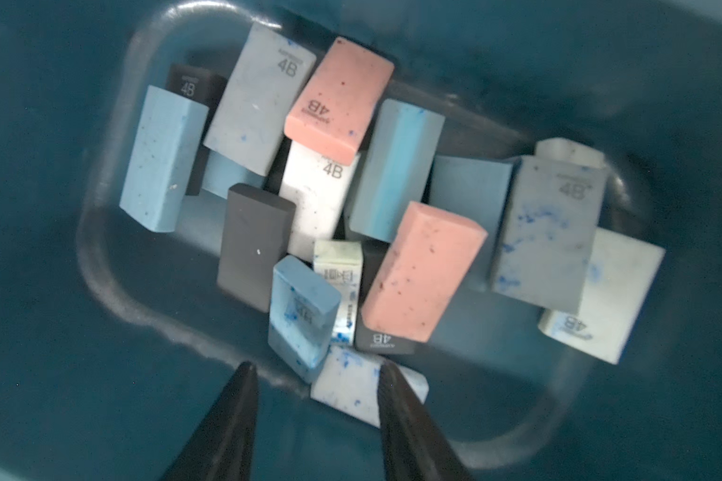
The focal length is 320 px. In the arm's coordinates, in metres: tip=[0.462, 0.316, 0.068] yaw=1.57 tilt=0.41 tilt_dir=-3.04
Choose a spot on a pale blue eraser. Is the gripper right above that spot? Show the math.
Pale blue eraser: at (302, 313)
Going straight down, the gripper lands at: (324, 350)
Gap right in the image: about -0.007 m
Gap up in the image: about 0.012 m
Image right, in the arm's axes = (cos(yaw), sin(yaw)) = (cos(1.57), sin(1.57)) = (0.001, 1.000)
Image up, in the arm's axes = (-sin(yaw), cos(yaw)) = (-1.000, 0.001)
Move = gap right * image right + gap up * image up = -0.007 * (0.001, 1.000) + 0.012 * (-1.000, 0.001) = (-0.012, -0.007) m
New position = tip + move = (0.462, 0.316) + (-0.012, -0.007) = (0.450, 0.309) m
Length of the move = sqrt((-0.012)^2 + (-0.007)^2) = 0.014 m
Lined up (within 0.02 m)? 0.014 < 0.02, so yes
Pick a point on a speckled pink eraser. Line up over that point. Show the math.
Speckled pink eraser: at (425, 269)
Going straight down, the gripper lands at: (324, 350)
Gap right in the image: about 0.034 m
Gap up in the image: about 0.028 m
Image right, in the arm's axes = (cos(yaw), sin(yaw)) = (cos(1.57), sin(1.57)) = (0.001, 1.000)
Image up, in the arm's axes = (-sin(yaw), cos(yaw)) = (-1.000, 0.001)
Move = gap right * image right + gap up * image up = 0.034 * (0.001, 1.000) + 0.028 * (-1.000, 0.001) = (-0.028, 0.034) m
New position = tip + move = (0.462, 0.316) + (-0.028, 0.034) = (0.434, 0.350) m
Length of the move = sqrt((-0.028)^2 + 0.034^2) = 0.044 m
Lined up to begin with (within 0.02 m)? 0.044 >= 0.02, so no
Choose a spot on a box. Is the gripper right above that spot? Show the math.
Box: at (10, 162)
Going straight down, the gripper lands at: (324, 350)
Gap right in the image: about -0.103 m
Gap up in the image: about 0.061 m
Image right, in the arm's axes = (cos(yaw), sin(yaw)) = (cos(1.57), sin(1.57)) = (0.001, 1.000)
Image up, in the arm's axes = (-sin(yaw), cos(yaw)) = (-1.000, 0.001)
Move = gap right * image right + gap up * image up = -0.103 * (0.001, 1.000) + 0.061 * (-1.000, 0.001) = (-0.061, -0.103) m
New position = tip + move = (0.462, 0.316) + (-0.061, -0.103) = (0.401, 0.213) m
Length of the move = sqrt((-0.061)^2 + (-0.103)^2) = 0.120 m
Lined up (within 0.02 m)? 0.120 >= 0.02, so no
